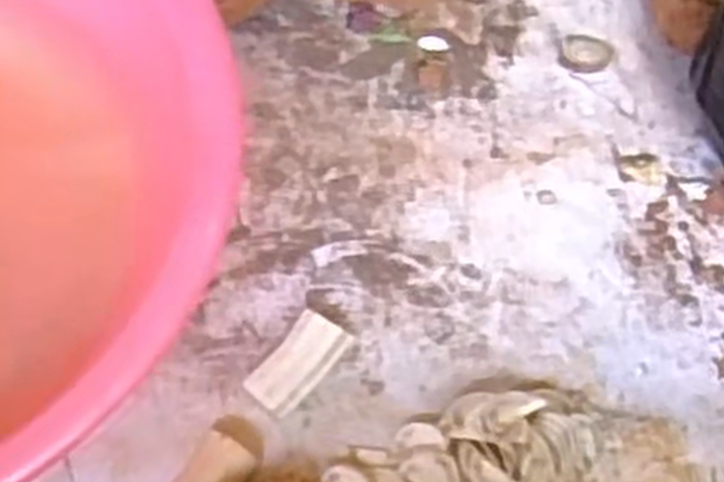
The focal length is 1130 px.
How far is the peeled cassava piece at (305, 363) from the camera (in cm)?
59.7
